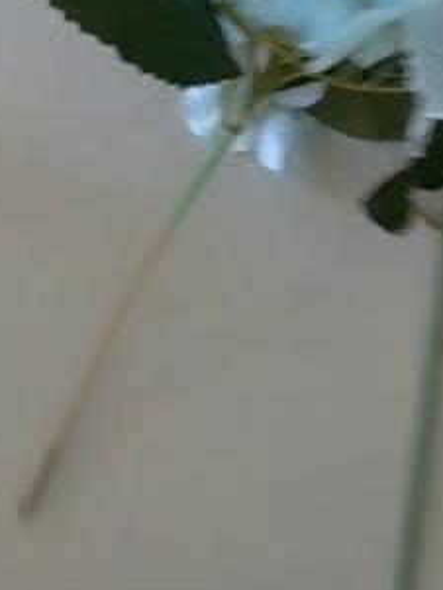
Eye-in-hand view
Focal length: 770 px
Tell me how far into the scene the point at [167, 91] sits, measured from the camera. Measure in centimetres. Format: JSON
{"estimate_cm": 33.3}
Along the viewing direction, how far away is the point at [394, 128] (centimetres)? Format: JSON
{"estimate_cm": 33.9}
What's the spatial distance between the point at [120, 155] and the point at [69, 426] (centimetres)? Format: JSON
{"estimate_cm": 12.4}
